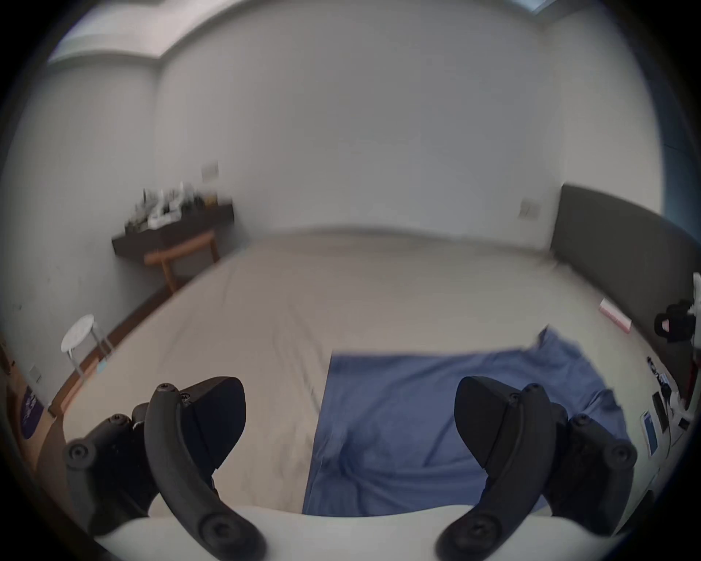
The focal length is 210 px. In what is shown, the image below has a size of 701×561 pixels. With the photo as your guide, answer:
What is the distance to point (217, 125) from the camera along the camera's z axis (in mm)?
961

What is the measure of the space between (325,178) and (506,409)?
125.6cm

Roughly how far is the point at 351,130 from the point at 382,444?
51.08 inches

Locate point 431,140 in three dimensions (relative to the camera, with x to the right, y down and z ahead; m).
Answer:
(0.444, -0.780, 0.926)

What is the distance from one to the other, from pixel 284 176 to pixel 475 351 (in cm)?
128.4

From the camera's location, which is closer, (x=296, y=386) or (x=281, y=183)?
(x=296, y=386)

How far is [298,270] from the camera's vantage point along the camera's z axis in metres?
0.791

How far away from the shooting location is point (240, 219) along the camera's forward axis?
128.7 centimetres

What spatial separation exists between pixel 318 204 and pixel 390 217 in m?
0.436

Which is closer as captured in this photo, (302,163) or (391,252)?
(391,252)

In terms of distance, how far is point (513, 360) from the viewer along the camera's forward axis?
36.5 cm

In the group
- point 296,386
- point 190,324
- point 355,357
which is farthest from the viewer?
point 190,324

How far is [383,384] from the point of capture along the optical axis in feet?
1.176

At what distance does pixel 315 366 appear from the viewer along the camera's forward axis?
39.6 centimetres

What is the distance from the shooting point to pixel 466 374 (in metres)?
0.359

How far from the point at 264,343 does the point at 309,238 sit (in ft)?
2.652

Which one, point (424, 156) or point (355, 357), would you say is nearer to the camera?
point (355, 357)

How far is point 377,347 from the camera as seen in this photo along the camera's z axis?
0.443 metres

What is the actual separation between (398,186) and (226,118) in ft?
4.060

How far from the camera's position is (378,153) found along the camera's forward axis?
100.4cm

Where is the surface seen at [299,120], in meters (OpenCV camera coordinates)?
(-0.301, -0.935, 0.949)

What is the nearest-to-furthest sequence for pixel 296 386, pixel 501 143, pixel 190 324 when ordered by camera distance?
1. pixel 296 386
2. pixel 190 324
3. pixel 501 143

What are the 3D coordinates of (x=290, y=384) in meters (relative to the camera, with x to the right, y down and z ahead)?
(-0.115, 0.196, 0.354)
